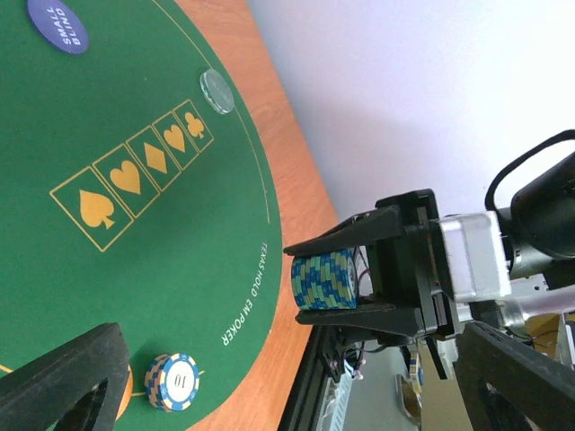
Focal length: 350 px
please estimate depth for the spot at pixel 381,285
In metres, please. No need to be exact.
0.25 metres
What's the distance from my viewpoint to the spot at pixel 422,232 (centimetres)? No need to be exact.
23 centimetres
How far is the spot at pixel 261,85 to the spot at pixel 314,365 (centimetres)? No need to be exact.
48 centimetres
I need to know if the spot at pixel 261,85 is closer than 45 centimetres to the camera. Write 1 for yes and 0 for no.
0
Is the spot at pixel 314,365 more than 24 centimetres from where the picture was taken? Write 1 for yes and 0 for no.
1
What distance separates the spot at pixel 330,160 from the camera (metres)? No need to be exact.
0.82 metres
